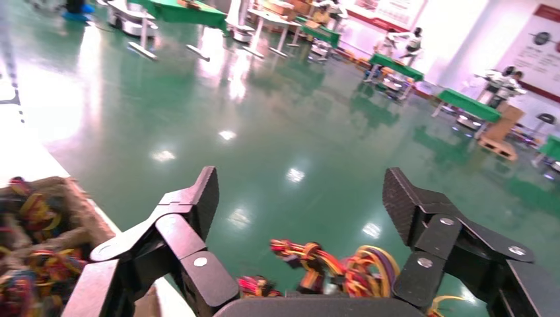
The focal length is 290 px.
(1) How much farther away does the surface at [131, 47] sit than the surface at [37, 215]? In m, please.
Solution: around 2.97 m
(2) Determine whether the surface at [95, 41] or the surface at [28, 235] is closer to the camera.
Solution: the surface at [28, 235]
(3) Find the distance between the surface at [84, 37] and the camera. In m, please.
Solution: around 3.16 m
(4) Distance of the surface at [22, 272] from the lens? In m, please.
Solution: around 0.32 m
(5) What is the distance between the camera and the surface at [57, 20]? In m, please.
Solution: around 3.30 m
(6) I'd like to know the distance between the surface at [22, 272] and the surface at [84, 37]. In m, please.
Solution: around 3.73 m
